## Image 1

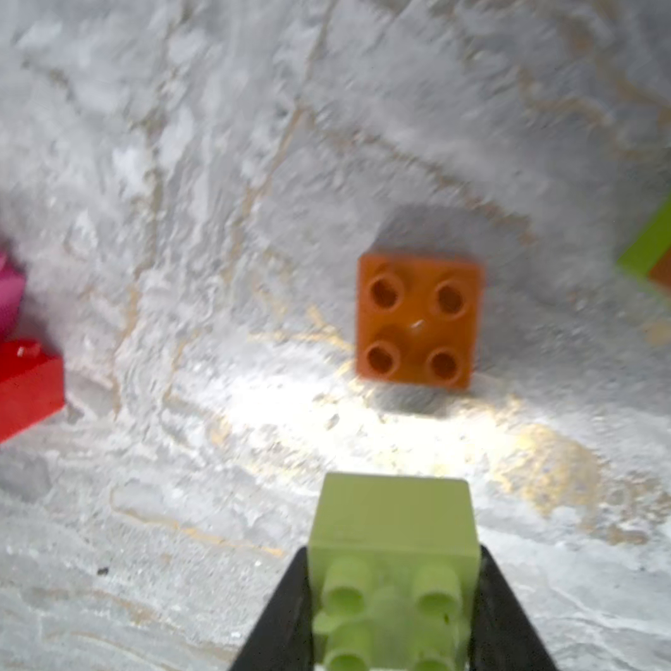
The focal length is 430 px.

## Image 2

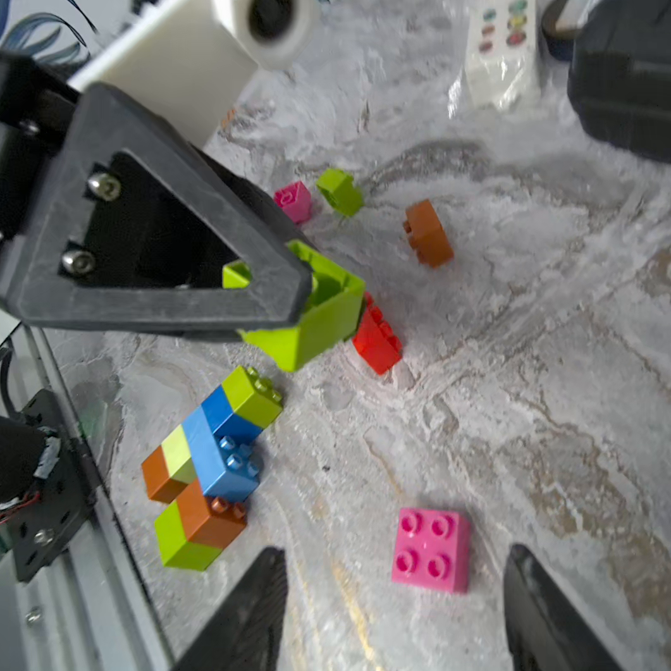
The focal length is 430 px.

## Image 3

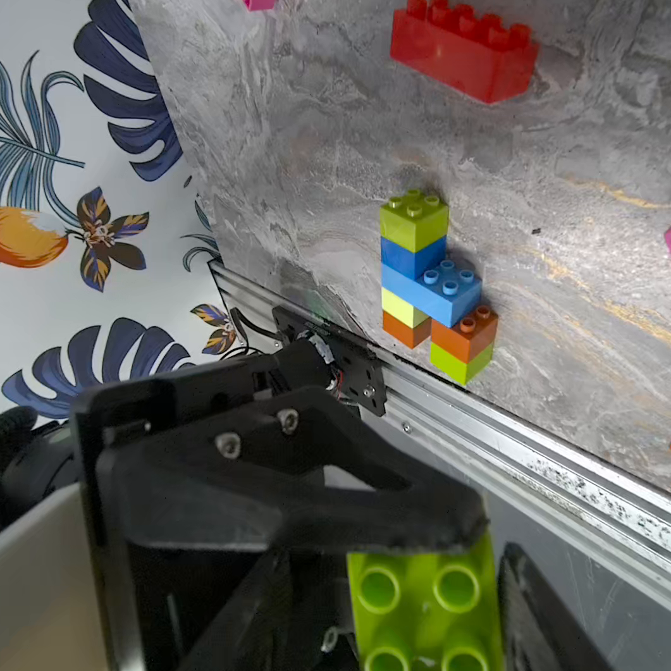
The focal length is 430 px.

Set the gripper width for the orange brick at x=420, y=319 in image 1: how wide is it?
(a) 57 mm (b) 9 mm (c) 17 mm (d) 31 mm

d

